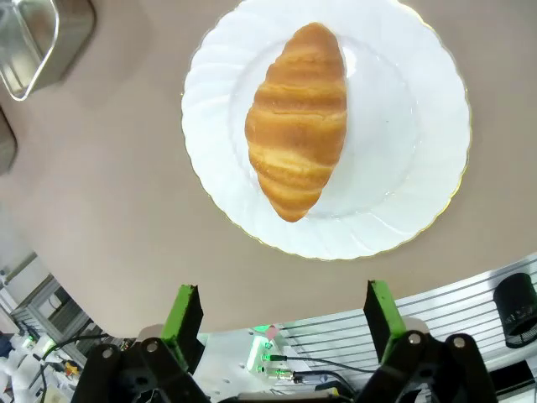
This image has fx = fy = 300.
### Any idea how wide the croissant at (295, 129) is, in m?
0.066

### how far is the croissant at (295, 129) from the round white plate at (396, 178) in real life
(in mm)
92

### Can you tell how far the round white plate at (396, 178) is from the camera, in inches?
8.5

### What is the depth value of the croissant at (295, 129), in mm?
178

